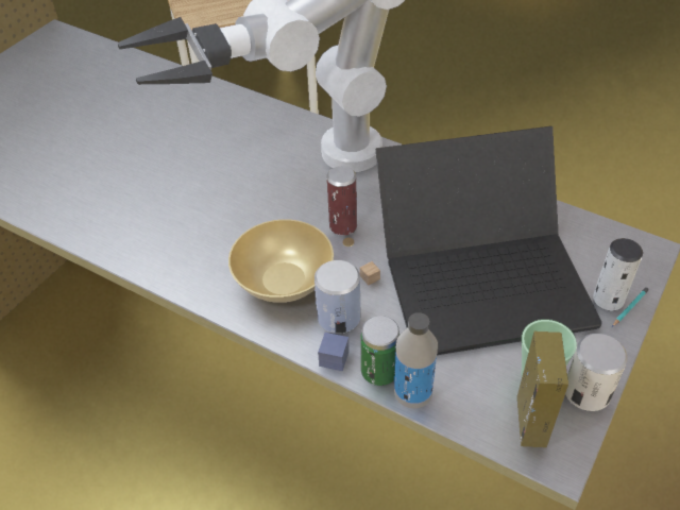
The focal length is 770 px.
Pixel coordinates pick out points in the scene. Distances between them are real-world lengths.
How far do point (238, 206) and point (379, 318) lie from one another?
465 millimetres

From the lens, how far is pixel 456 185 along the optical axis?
1388mm

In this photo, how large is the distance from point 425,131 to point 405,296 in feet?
4.994

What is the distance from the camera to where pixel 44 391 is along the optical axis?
6.790ft

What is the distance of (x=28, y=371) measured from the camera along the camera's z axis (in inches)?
83.25

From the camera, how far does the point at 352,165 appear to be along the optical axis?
5.119ft

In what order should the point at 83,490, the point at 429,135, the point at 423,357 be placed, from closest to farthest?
1. the point at 423,357
2. the point at 83,490
3. the point at 429,135

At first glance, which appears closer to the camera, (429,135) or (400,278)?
(400,278)

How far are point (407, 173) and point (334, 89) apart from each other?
8.87 inches

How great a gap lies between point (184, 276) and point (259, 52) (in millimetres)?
416

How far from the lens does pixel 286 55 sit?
132.9 centimetres

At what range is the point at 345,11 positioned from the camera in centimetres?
134.0

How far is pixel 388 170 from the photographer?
1367mm

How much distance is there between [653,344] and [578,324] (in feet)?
3.123

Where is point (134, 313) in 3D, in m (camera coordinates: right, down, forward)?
(-0.586, 0.168, 2.237)

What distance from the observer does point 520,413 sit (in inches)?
46.20

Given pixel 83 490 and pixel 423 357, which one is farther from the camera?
pixel 83 490

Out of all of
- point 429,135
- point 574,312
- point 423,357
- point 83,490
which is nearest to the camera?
point 423,357

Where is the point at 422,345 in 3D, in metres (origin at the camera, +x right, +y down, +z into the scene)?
(0.117, 0.130, 1.101)

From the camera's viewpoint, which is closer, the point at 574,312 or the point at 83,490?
the point at 574,312

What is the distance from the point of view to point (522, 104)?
2.851 m

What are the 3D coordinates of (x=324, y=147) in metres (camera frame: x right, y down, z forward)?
(-0.031, -0.220, 1.582)

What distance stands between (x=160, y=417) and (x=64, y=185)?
70.9 cm
